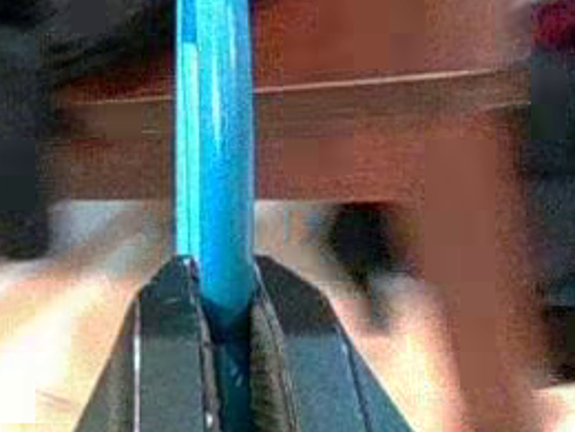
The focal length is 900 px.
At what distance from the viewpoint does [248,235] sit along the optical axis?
3.79 inches

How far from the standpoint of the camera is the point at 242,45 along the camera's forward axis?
98 mm

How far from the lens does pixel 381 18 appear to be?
357 mm

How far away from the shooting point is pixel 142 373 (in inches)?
3.17

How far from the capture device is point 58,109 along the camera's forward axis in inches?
14.11

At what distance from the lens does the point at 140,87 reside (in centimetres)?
34.8

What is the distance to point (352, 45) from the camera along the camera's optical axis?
34.9 centimetres

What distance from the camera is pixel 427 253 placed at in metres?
0.379

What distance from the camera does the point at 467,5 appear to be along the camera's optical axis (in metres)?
0.348

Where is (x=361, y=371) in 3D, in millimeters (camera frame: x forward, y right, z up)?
(86, 6, -14)
